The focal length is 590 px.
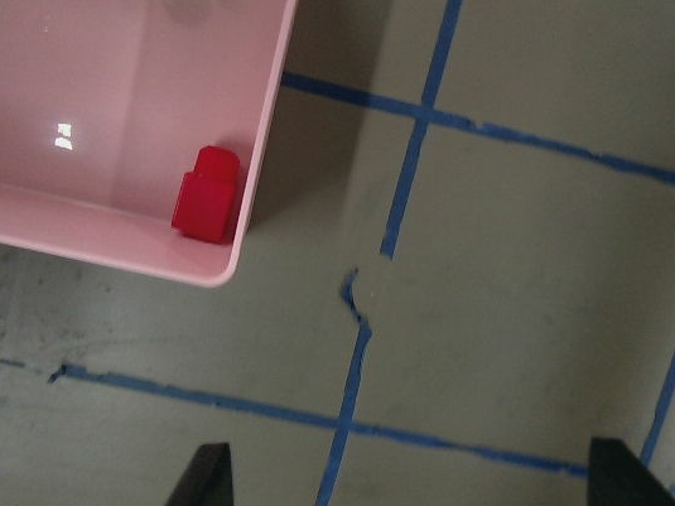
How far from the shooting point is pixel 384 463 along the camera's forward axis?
0.457m

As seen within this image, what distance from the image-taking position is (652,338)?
1.440 feet

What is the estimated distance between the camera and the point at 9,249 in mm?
418

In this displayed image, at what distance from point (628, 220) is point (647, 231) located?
0.057 feet

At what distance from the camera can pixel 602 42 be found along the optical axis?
1.296 feet

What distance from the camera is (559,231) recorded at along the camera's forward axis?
0.421m

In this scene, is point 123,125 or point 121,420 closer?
point 123,125

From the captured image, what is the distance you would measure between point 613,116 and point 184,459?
0.404 metres

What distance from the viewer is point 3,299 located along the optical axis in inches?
16.72

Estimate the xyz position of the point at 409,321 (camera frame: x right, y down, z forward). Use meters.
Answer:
(0.053, 0.050, 0.433)

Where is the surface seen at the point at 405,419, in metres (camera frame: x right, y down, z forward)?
(0.052, 0.127, 0.449)

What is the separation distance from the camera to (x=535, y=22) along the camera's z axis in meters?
0.392

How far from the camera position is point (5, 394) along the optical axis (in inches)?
17.30

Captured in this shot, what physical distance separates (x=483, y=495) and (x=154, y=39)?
1.362ft

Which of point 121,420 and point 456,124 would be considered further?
point 121,420

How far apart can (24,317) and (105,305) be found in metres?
0.058

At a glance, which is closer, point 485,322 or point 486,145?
point 486,145

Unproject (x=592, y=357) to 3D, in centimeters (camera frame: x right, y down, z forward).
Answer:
(19.5, 8.0, 44.1)

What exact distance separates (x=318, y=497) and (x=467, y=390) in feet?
0.470

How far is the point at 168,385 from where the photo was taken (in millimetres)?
440

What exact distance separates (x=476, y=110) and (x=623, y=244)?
149mm
